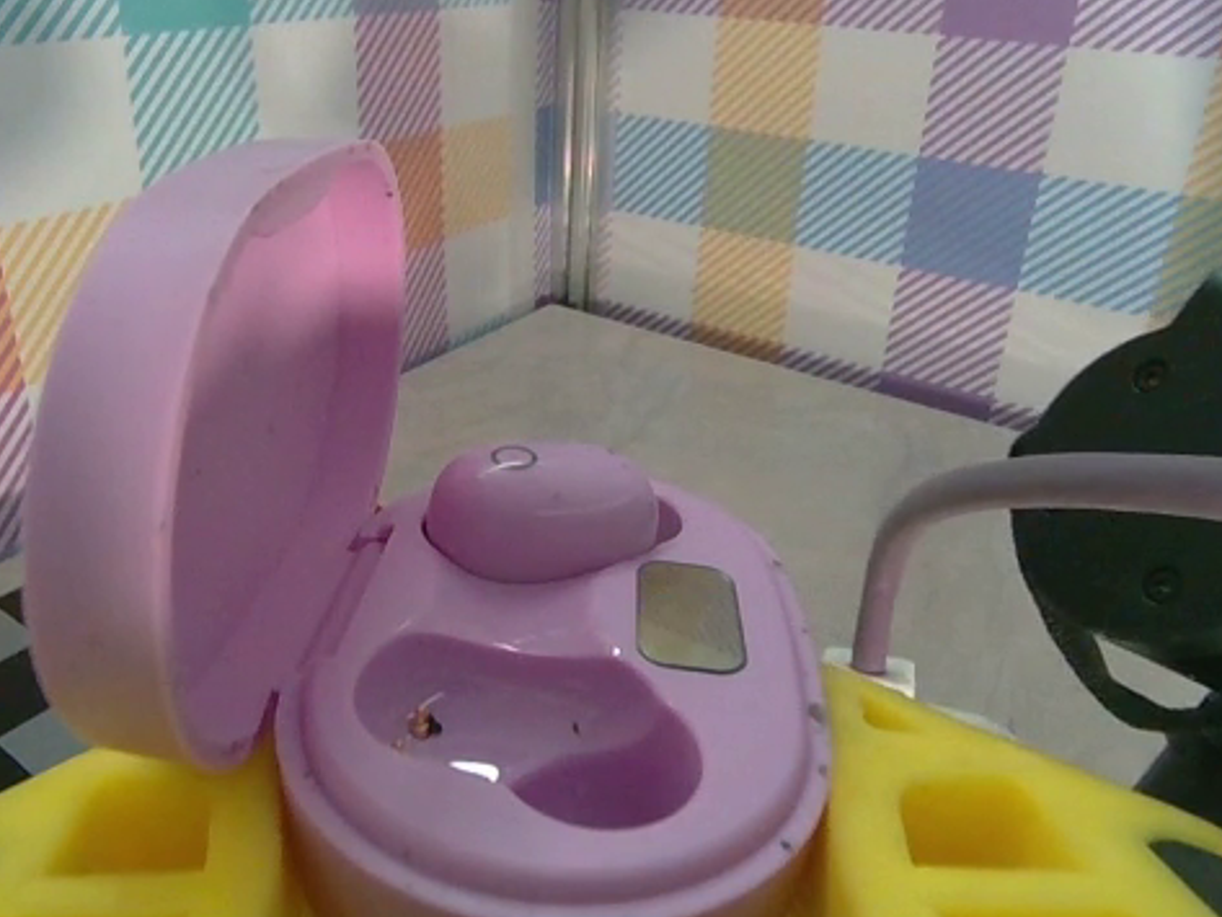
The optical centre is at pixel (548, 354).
(1) Can you work out the 3D position of the lid relative to the camera? Please use x right, y down, z forward and give the numbers in mm.
Solution: [-24, 16, 75]
(2) Along the camera axes (x right, y down, z forward), how far is the lilac earbud from the camera in each direction? Give signed values in mm.
Solution: [-2, 13, 87]
